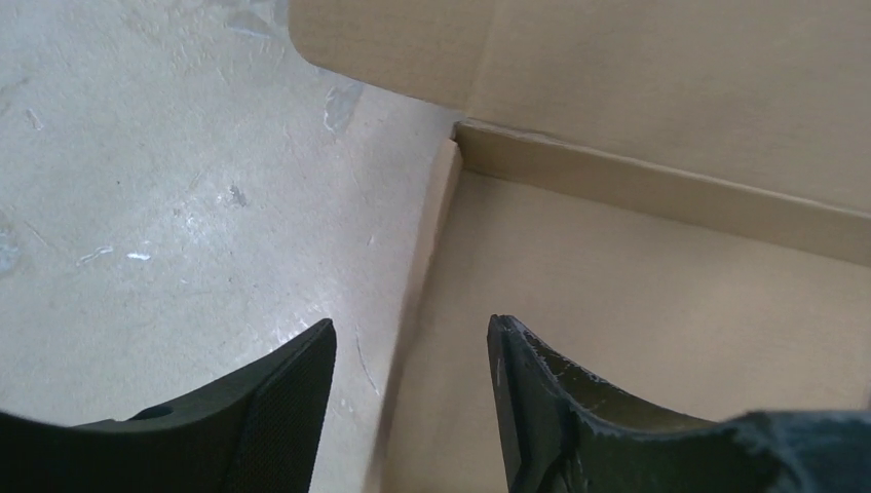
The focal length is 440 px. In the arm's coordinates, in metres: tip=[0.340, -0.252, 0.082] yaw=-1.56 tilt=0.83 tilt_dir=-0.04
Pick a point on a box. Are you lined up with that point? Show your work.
Box: pixel (645, 220)
Going straight down, the gripper lands at: (417, 299)
Error right in the picture ≈ 0.113 m
Error up in the picture ≈ 0.039 m
Picture right, in the arm's axes = (cos(yaw), sin(yaw)) = (cos(-1.56), sin(-1.56)) = (0.011, -1.000)
Picture up, in the arm's axes = (-sin(yaw), cos(yaw)) = (1.000, 0.011)
Move = error right × picture right + error up × picture up = 0.113 × (0.011, -1.000) + 0.039 × (1.000, 0.011) = (0.040, -0.113) m
Target = tip + move = (0.340, -0.252) + (0.040, -0.113) = (0.380, -0.365) m
Length of the move = √(0.040² + (-0.113)²) = 0.120 m
Lined up (within 0.02 m)? 0.120 ≥ 0.02, so no
